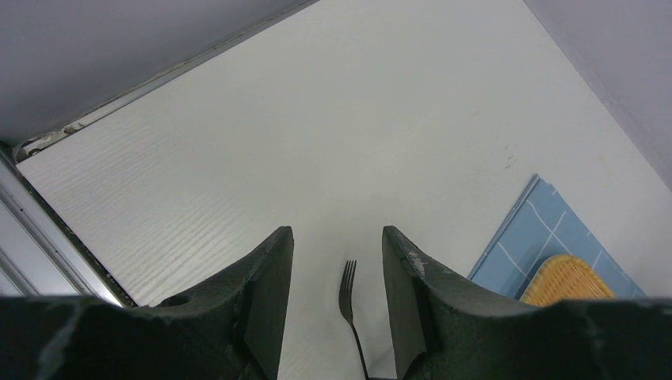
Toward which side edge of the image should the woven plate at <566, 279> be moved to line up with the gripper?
Left.
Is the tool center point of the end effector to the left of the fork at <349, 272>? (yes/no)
Yes.
